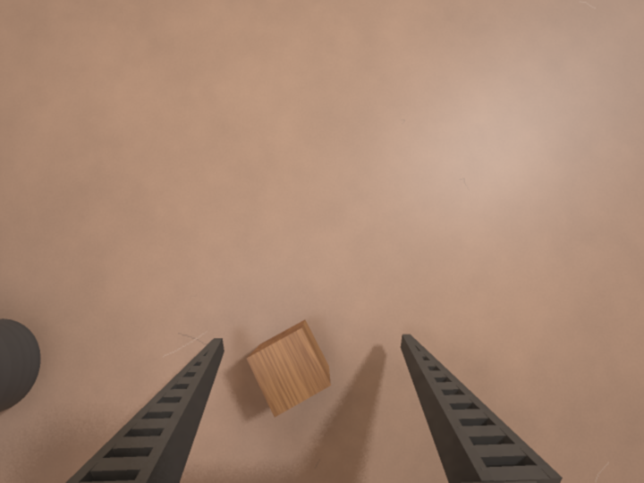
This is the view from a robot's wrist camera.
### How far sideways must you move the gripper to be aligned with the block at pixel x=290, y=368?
left 0.9 cm

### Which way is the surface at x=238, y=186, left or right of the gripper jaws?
left

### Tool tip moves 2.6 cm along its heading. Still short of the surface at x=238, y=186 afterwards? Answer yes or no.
yes

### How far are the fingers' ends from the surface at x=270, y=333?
2.5 cm

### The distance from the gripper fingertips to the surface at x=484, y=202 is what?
11.2 cm

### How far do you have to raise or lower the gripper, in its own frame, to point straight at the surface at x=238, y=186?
up 6.0 cm

